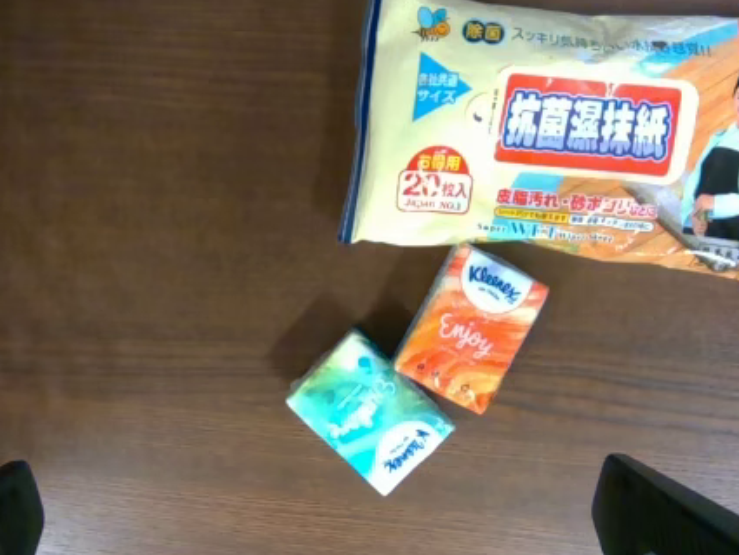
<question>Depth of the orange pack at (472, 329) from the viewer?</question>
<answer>About 0.294 meters.</answer>
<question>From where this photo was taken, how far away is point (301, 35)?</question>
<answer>About 0.324 meters.</answer>
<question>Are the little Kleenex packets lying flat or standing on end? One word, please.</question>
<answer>Flat</answer>
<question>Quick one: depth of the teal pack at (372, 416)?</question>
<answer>About 0.293 meters.</answer>
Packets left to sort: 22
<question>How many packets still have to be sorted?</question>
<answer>There are 22 packets left to sort.</answer>
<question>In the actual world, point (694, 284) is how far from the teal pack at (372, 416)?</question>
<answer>About 0.189 meters.</answer>
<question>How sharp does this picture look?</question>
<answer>Slightly soft, but mostly readable</answer>
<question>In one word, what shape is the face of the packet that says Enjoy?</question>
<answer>Rectangular</answer>
